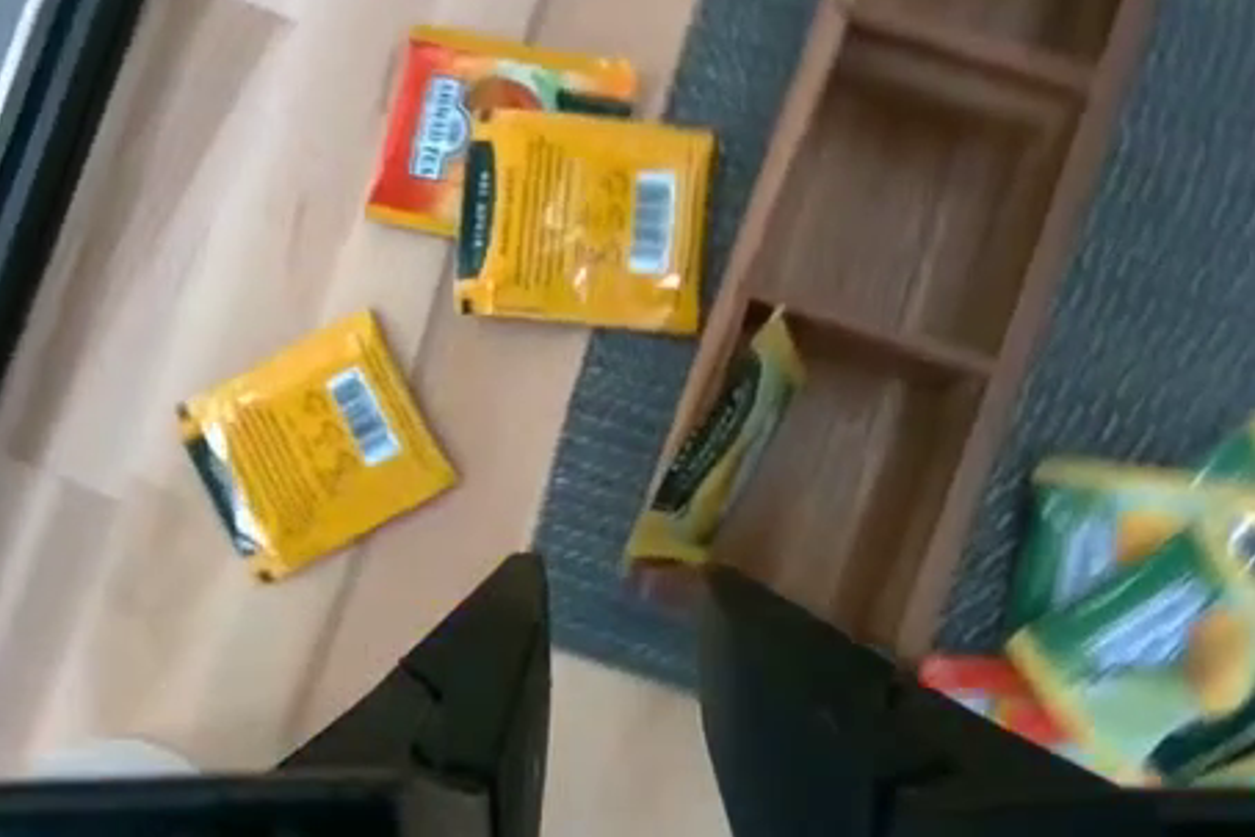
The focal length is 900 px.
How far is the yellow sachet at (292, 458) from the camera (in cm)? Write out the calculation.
True size: about 7.4 cm
Edge pixels: (214, 499), (410, 397)
Size in pixels = sqrt((410 - 214)^2 + (499 - 397)^2) = 221 px
Depth = focal length * true size / size in pixels = 900 * 7.4 / 221 = 30.1 cm
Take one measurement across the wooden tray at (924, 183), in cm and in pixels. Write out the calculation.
True size: about 7.7 cm
Edge pixels: (754, 197), (1048, 302)
Size in pixels = sqrt((1048 - 754)^2 + (302 - 197)^2) = 312 px
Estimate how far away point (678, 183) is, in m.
0.27
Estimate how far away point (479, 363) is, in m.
0.29
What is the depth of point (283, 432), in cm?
28.7
